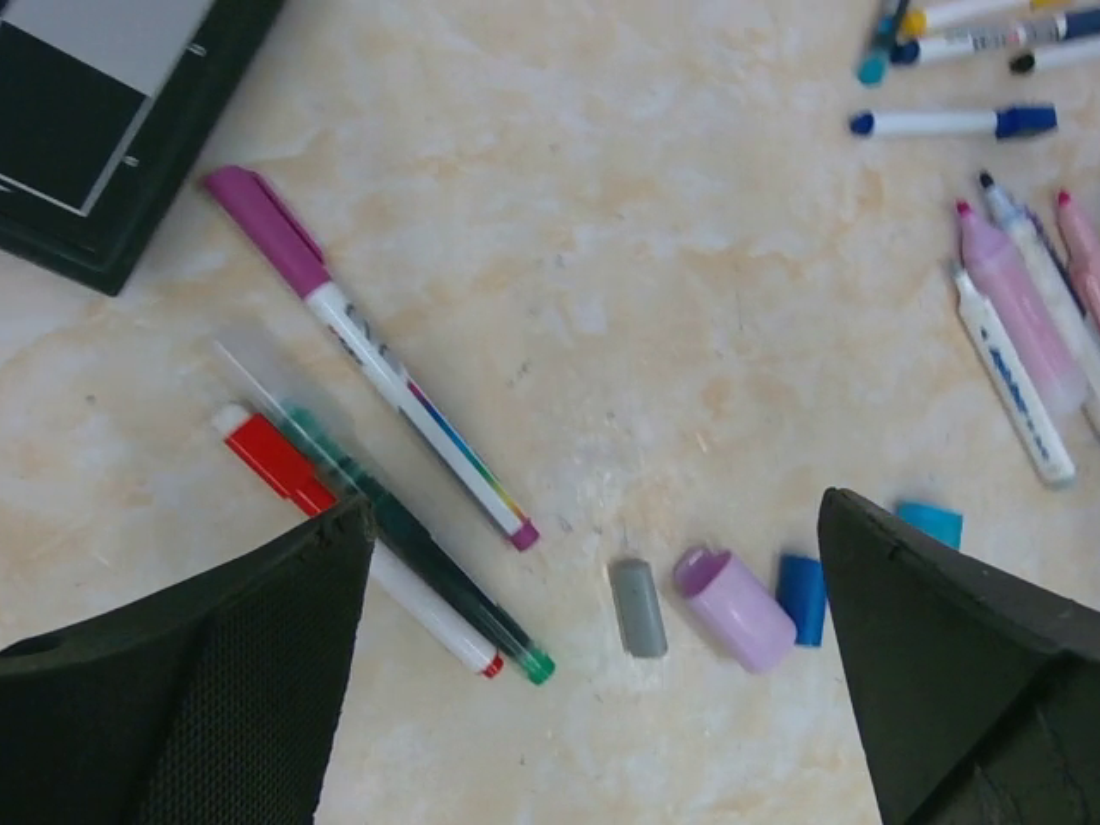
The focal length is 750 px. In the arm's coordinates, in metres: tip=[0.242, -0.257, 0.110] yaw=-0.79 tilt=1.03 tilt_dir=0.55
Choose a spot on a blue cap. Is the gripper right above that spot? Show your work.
Blue cap: pixel (800, 574)
Where the gripper would land: (499, 505)
Gap right in the picture: about 0.111 m
Gap up in the picture: about -0.024 m
Picture right, in the arm's axes = (cos(yaw), sin(yaw)) = (cos(-0.79), sin(-0.79)) = (0.704, -0.710)
Picture up, in the arm's axes = (-sin(yaw), cos(yaw)) = (0.710, 0.704)
Move = gap right * picture right + gap up * picture up = 0.111 * (0.704, -0.710) + (-0.024) * (0.710, 0.704) = (0.061, -0.096) m
Target = tip + move = (0.242, -0.257) + (0.061, -0.096) = (0.303, -0.353) m
Length of the move = sqrt(0.061^2 + (-0.096)^2) = 0.114 m
Lined up (within 0.02 m)? 0.114 >= 0.02, so no
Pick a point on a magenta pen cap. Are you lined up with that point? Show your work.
Magenta pen cap: pixel (733, 605)
Where the gripper would land: (499, 505)
Gap right in the picture: about 0.079 m
Gap up in the picture: about -0.033 m
Picture right, in the arm's axes = (cos(yaw), sin(yaw)) = (cos(-0.79), sin(-0.79)) = (0.704, -0.710)
Picture up, in the arm's axes = (-sin(yaw), cos(yaw)) = (0.710, 0.704)
Move = gap right * picture right + gap up * picture up = 0.079 * (0.704, -0.710) + (-0.033) * (0.710, 0.704) = (0.032, -0.079) m
Target = tip + move = (0.242, -0.257) + (0.032, -0.079) = (0.274, -0.336) m
Length of the move = sqrt(0.032^2 + (-0.079)^2) = 0.085 m
Lined up (within 0.02 m)? 0.085 >= 0.02, so no
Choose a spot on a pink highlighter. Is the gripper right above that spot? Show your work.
Pink highlighter: pixel (1097, 274)
Where the gripper would land: (499, 505)
Gap right in the picture: about 0.268 m
Gap up in the picture: about 0.103 m
Picture right, in the arm's axes = (cos(yaw), sin(yaw)) = (cos(-0.79), sin(-0.79)) = (0.704, -0.710)
Picture up, in the arm's axes = (-sin(yaw), cos(yaw)) = (0.710, 0.704)
Move = gap right * picture right + gap up * picture up = 0.268 * (0.704, -0.710) + 0.103 * (0.710, 0.704) = (0.262, -0.118) m
Target = tip + move = (0.242, -0.257) + (0.262, -0.118) = (0.504, -0.375) m
Length of the move = sqrt(0.262^2 + (-0.118)^2) = 0.287 m
Lined up (within 0.02 m)? 0.287 >= 0.02, so no
